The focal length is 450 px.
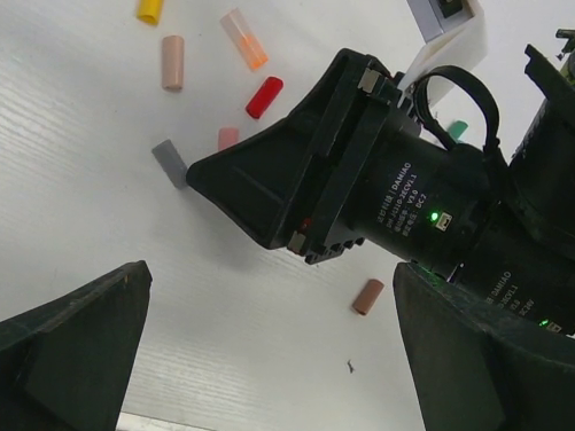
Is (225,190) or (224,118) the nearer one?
(225,190)

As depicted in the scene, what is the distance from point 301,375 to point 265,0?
0.272 m

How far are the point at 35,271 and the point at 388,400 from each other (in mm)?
298

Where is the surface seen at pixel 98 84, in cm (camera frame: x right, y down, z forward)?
(-10.8, -7.5, 25.6)

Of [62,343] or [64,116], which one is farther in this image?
[64,116]

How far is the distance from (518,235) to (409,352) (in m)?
0.075

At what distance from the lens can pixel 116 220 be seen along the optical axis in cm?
26.4

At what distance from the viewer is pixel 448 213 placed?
7.38 inches

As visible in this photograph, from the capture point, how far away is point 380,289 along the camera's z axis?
0.368m

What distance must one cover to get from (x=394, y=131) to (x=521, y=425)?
150 millimetres

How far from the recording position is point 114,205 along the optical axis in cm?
26.3

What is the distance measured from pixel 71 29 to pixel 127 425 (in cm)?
23.4

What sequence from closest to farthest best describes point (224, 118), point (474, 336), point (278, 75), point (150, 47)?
1. point (474, 336)
2. point (150, 47)
3. point (224, 118)
4. point (278, 75)

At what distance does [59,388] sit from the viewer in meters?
0.093

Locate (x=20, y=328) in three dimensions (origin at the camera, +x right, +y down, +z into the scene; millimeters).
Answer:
(-55, 23, 91)

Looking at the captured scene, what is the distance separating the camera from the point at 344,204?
0.686 ft

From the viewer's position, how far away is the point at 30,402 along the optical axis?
83mm

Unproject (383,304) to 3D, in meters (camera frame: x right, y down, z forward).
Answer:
(0.082, 0.075, 0.379)

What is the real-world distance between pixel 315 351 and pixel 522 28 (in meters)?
0.395

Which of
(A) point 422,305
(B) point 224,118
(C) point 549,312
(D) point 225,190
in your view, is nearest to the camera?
(A) point 422,305

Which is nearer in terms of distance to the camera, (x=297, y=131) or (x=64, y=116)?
(x=297, y=131)

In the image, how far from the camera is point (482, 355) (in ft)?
0.278

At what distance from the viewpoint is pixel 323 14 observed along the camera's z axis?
0.336 meters
